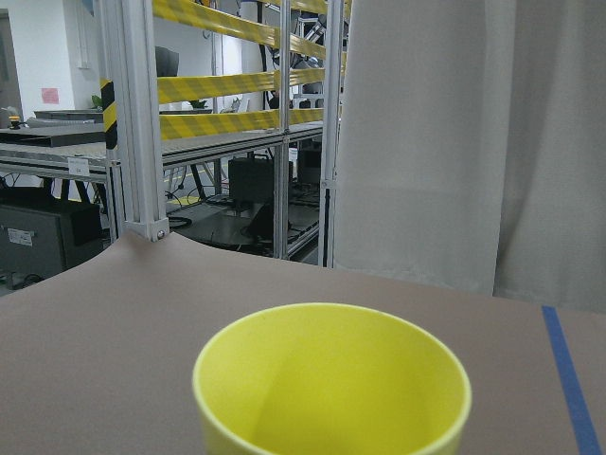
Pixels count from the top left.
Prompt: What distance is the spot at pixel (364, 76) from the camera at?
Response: ~67.3 cm

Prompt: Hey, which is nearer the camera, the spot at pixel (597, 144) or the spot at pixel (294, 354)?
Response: the spot at pixel (294, 354)

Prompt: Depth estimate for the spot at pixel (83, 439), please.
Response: ~24.6 cm

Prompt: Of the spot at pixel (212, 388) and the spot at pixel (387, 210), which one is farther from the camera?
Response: the spot at pixel (387, 210)

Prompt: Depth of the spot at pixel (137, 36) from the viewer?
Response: ~53.0 cm

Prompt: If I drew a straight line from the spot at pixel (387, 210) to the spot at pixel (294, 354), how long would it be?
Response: ~58.5 cm

